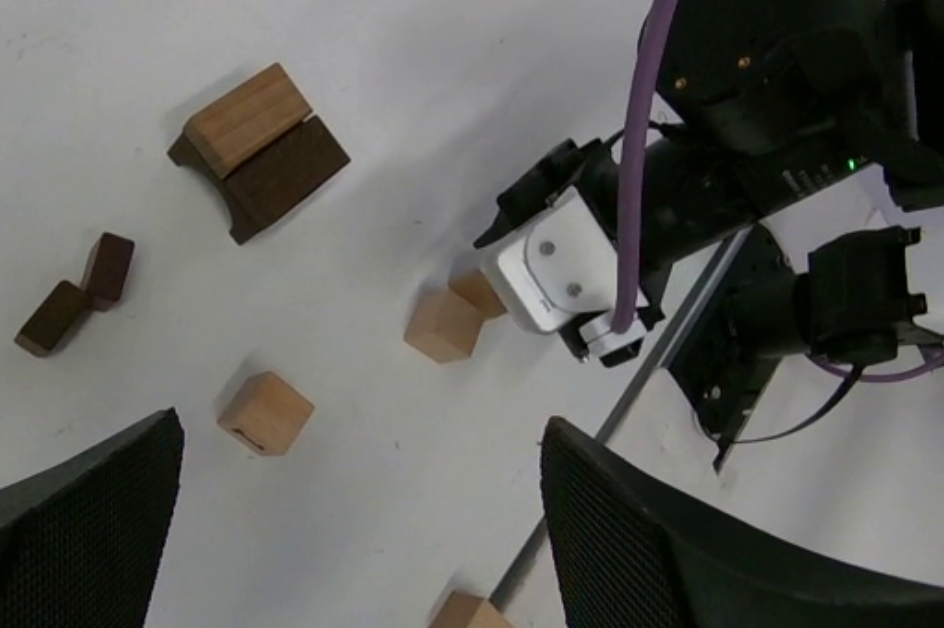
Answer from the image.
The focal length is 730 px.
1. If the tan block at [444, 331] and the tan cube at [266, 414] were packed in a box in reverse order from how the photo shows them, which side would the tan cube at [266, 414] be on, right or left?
Right.
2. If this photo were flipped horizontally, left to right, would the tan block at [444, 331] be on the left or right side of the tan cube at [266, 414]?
Left.
